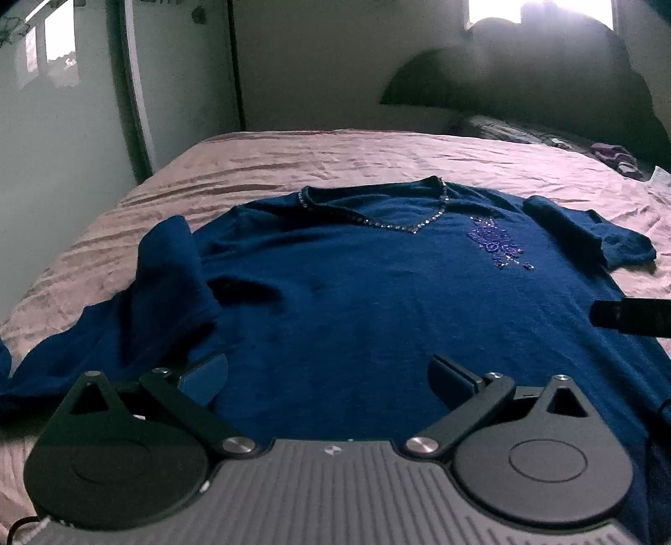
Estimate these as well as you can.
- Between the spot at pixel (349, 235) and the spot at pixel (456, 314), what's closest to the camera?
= spot at pixel (456, 314)
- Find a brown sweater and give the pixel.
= not found
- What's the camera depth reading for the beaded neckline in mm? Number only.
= 337
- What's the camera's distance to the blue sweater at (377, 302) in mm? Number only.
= 240
